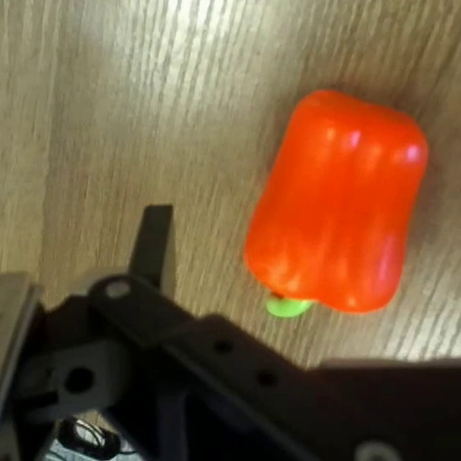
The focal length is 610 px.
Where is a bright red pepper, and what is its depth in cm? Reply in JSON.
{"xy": [324, 246], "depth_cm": 17.6}
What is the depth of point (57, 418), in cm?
11.4
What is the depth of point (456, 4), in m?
0.175
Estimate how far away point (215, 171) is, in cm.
21.6
